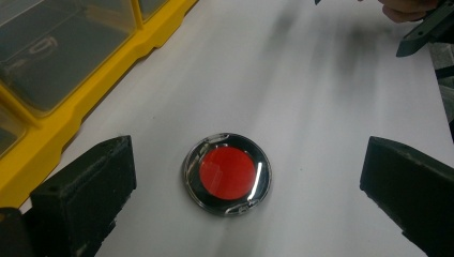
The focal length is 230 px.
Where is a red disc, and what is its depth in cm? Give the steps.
Location: (227, 169)
Endpoints: (199, 173), (255, 173)
Apparent span = 255 - 199 = 56 px
Actual span ≈ 4.1 cm
Distance = focal length × actual span / apparent span = 230 × 4.1 / 56 = 16.8 cm
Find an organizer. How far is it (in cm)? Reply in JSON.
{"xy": [74, 41], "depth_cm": 15.6}
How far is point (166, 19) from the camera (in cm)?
24.2
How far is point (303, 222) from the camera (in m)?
0.164
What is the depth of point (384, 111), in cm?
23.0
